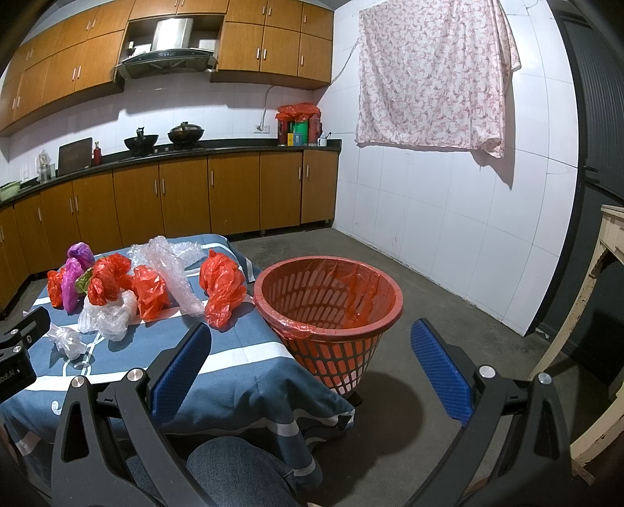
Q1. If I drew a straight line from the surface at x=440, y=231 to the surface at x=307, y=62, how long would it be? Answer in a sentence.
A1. The surface at x=440, y=231 and the surface at x=307, y=62 are 191 centimetres apart.

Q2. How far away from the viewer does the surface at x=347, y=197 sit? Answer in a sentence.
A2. The depth of the surface at x=347, y=197 is 211 centimetres.

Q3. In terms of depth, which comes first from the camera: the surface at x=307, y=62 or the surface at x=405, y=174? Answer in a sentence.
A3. For the surface at x=307, y=62 versus the surface at x=405, y=174, closer to the camera is the surface at x=405, y=174.

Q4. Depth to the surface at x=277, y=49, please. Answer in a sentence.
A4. From the lens, the surface at x=277, y=49 is about 157 centimetres away.

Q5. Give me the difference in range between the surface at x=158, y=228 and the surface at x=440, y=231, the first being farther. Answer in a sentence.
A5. Depth-wise, the surface at x=158, y=228 exceeds the surface at x=440, y=231 by 21 centimetres.

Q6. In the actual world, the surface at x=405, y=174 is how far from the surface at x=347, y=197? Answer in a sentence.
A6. Going straight from the surface at x=405, y=174 to the surface at x=347, y=197 covers 69 centimetres.

